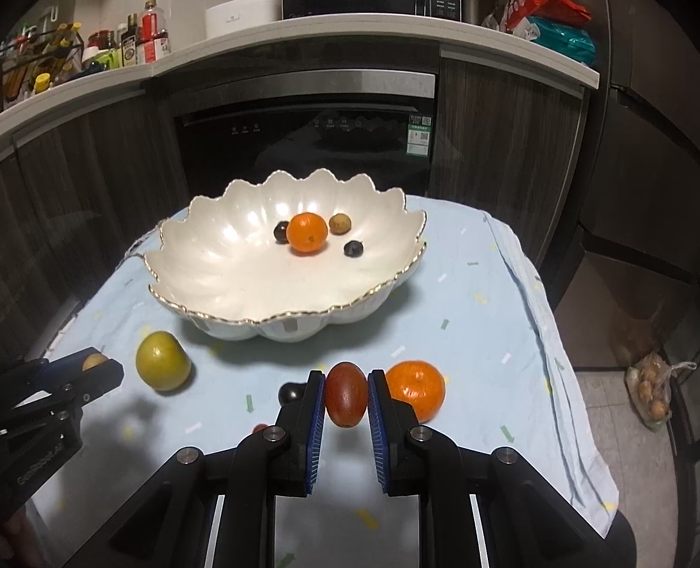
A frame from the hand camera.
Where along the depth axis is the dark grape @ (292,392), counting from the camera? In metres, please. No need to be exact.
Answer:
~0.18 m.
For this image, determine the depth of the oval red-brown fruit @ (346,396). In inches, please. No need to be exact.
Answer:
~4 in.
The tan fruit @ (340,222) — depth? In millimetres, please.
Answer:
~347 mm.
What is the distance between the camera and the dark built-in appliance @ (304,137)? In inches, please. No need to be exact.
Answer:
~21 in.
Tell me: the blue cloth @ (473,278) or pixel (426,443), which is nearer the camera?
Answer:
Pixel (426,443).
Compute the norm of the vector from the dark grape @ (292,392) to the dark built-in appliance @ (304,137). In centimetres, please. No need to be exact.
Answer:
~52 cm.
